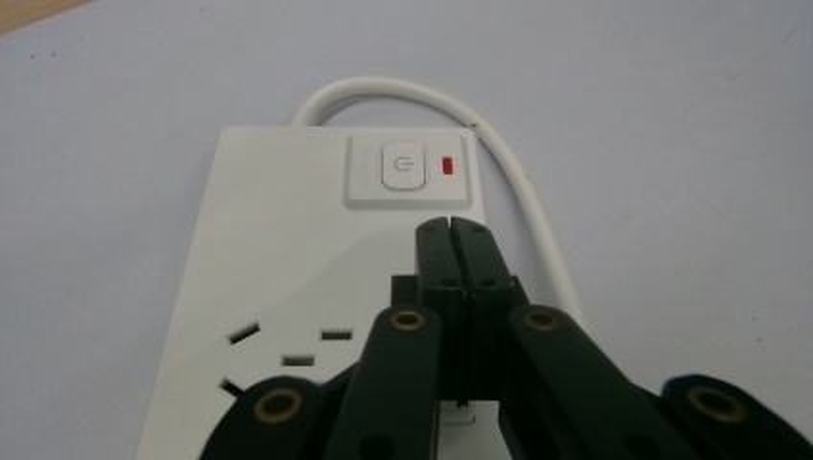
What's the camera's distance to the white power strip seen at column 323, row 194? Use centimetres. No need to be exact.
The depth is 12 cm.
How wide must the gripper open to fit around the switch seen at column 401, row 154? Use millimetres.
About 13 mm across.
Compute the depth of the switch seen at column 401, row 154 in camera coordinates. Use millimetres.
It's roughly 130 mm from the lens.
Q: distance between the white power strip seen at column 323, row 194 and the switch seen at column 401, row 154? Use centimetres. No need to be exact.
About 3 cm, straight-line.
